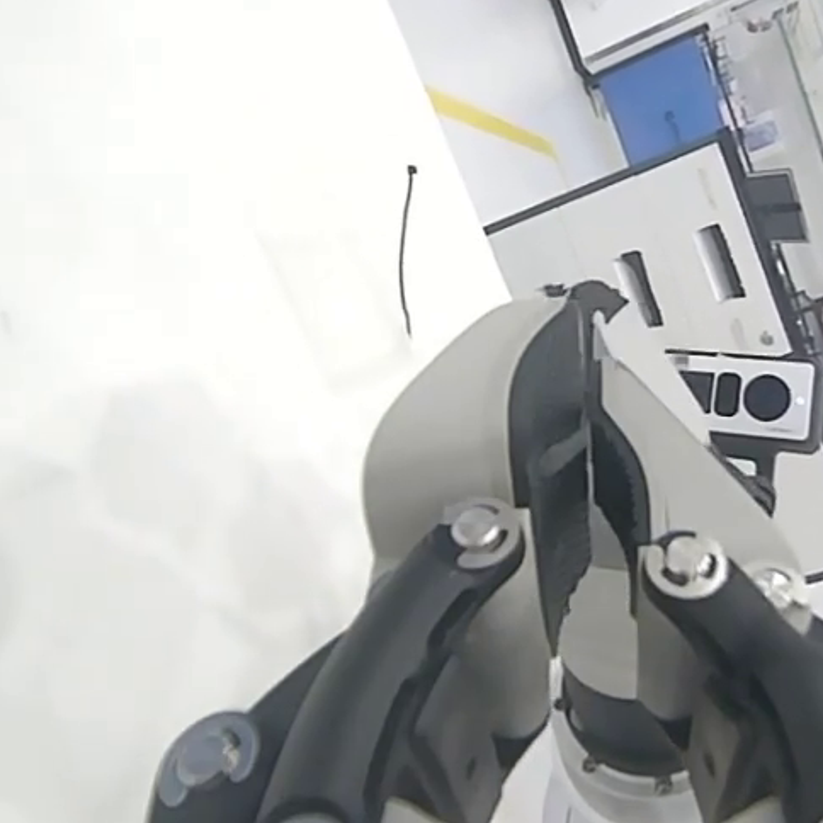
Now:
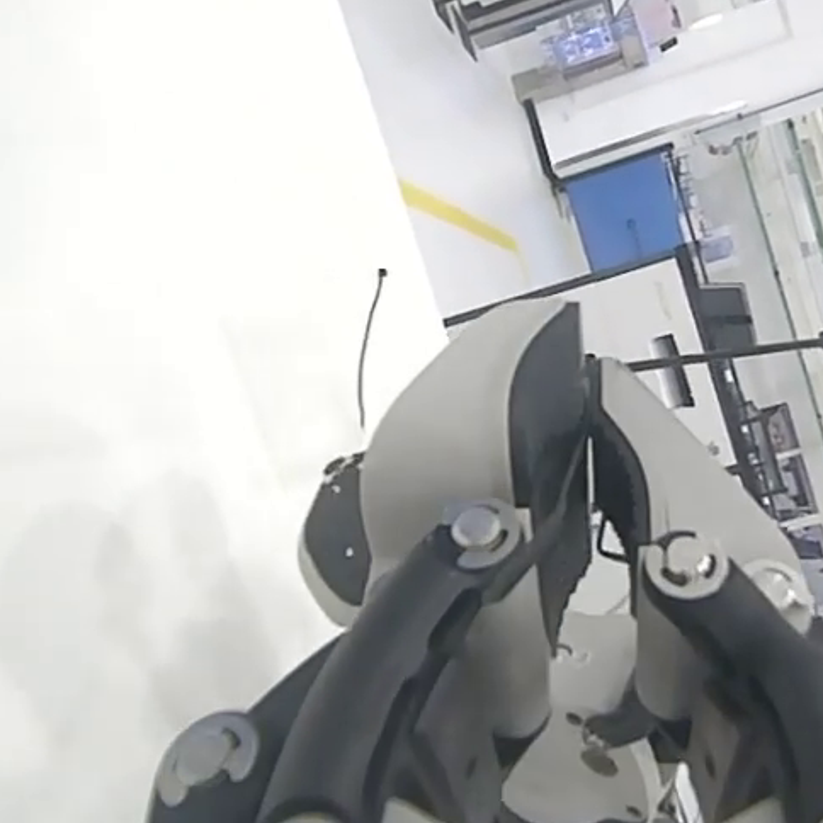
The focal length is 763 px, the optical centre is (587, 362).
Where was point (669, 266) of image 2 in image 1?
[711, 152]
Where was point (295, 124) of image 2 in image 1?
[308, 22]
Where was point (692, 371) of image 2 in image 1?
[742, 261]
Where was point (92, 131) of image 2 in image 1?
[90, 40]
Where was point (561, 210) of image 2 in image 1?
[596, 106]
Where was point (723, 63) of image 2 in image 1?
out of view
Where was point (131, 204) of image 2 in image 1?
[143, 118]
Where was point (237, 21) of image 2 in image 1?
out of view
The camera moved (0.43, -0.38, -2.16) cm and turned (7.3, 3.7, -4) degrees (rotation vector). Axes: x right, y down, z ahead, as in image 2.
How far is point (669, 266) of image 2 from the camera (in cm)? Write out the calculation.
Match in image 1: (711, 152)
Lens distortion: small
With the camera's turn undone = (711, 152) rotated by (-7.3, -3.7, 4) degrees = (669, 262)
Disparity in y = 262 - 266 = -4 px, too small to triangulate
Depth by eye ≈ 115.6 cm
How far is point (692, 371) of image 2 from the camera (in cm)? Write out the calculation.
Match in image 1: (742, 261)
Lens distortion: small
With the camera's turn undone = (742, 261) rotated by (-7.3, -3.7, 4) degrees = (693, 368)
Disparity in y = 368 - 371 = -3 px, too small to triangulate
Depth by eye ≈ 117.4 cm
